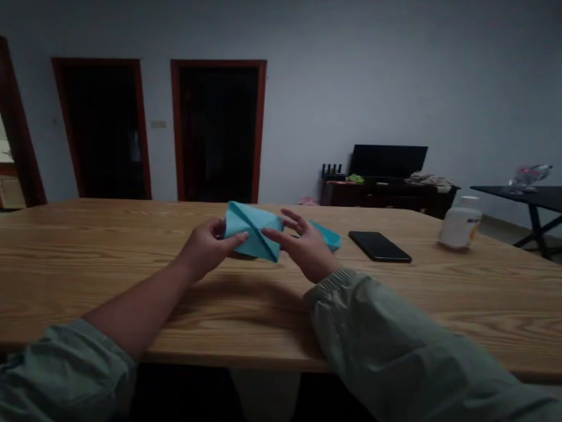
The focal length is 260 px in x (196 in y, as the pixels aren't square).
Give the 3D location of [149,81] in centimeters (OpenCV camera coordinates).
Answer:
(-119.7, -155.8, 219.4)

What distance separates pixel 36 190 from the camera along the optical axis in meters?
2.180

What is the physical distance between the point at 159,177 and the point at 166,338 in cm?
264.3

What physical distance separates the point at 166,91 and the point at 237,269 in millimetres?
2604

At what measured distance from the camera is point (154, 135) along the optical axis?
2396 millimetres

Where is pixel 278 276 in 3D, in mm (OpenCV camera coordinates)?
(-7, 144, 446)

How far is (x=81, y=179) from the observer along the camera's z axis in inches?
100.37

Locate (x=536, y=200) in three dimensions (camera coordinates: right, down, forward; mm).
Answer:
(1467, -82, 1764)

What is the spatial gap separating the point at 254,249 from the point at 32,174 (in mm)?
2849

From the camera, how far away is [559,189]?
1697 millimetres

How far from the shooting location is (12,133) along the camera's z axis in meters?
1.861

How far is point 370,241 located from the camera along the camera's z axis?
0.646 m

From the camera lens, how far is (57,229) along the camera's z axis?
0.594m

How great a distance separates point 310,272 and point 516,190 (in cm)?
205.1

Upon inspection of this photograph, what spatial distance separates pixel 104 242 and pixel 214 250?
361mm

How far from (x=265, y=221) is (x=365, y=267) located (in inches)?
9.44

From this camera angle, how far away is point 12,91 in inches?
68.12

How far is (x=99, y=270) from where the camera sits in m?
0.413
